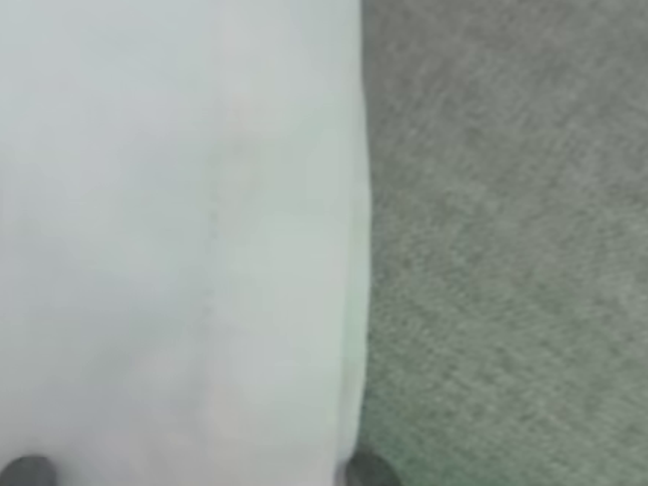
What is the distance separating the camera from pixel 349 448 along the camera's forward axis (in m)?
0.093

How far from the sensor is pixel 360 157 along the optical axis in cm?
10.0

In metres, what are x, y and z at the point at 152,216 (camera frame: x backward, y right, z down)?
(-0.092, -0.021, -0.003)

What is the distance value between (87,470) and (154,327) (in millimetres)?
20

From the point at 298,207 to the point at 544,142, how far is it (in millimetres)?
33

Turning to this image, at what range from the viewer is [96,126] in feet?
0.304

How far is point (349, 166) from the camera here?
0.099 meters

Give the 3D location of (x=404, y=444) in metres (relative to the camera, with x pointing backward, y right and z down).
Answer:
(-0.098, 0.010, 0.026)

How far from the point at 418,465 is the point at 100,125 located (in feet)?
0.195

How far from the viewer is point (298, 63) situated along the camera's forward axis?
97 millimetres

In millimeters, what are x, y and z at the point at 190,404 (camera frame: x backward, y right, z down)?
(-90, -16, 20)

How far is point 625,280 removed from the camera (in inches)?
4.12

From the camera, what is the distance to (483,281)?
0.102 metres

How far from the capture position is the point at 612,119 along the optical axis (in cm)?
10.7

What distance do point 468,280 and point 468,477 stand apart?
0.025 m

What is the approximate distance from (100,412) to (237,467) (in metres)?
0.019

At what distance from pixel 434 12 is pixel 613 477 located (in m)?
0.064

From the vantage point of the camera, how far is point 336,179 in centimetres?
9.8
